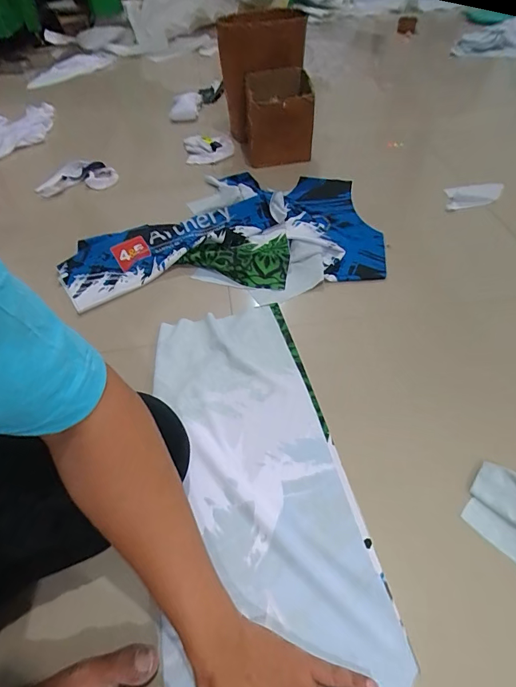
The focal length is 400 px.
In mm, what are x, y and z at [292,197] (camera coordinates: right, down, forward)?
(78, -330, 900)

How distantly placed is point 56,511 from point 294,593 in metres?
0.263

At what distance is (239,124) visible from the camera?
1.073m

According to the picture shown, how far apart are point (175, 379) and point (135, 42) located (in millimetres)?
1691

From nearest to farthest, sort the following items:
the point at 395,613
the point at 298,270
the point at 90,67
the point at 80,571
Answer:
the point at 395,613
the point at 80,571
the point at 298,270
the point at 90,67

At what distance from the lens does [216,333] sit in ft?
2.216

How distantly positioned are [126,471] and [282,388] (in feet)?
1.039

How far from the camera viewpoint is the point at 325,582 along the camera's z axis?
438 mm

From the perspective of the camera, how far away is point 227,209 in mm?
878

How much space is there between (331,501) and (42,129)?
4.477 feet

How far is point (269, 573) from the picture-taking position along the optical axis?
0.448 m

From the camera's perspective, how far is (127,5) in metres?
1.634

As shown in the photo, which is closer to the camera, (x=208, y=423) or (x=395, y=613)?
(x=395, y=613)

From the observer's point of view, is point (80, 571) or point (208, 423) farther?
point (208, 423)

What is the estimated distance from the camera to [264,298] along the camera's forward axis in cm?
74.5

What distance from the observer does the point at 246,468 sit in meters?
0.529

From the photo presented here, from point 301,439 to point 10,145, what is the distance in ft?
4.019

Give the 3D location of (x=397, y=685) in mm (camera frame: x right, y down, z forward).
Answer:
(134, 328, 383)

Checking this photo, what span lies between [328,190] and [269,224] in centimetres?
23.6

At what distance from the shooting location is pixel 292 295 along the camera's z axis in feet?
2.411

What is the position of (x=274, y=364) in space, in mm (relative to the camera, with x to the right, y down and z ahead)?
(26, 34, 632)

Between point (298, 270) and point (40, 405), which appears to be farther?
point (298, 270)

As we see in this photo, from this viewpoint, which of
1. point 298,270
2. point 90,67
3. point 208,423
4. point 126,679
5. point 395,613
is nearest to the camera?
point 126,679
